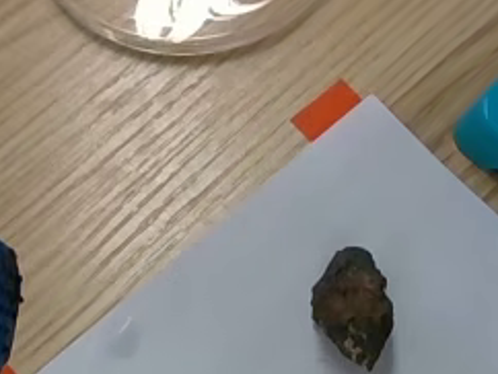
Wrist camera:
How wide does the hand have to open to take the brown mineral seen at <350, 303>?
Roughly 19 millimetres.
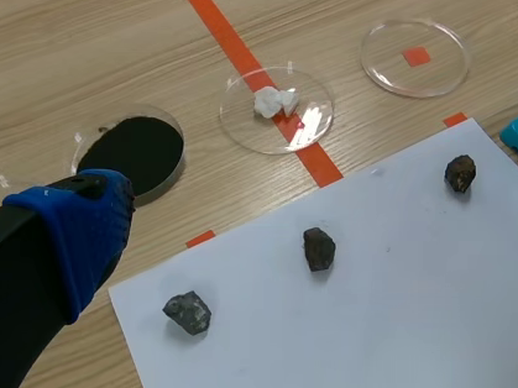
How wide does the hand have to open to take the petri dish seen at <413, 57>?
Roughly 93 millimetres.
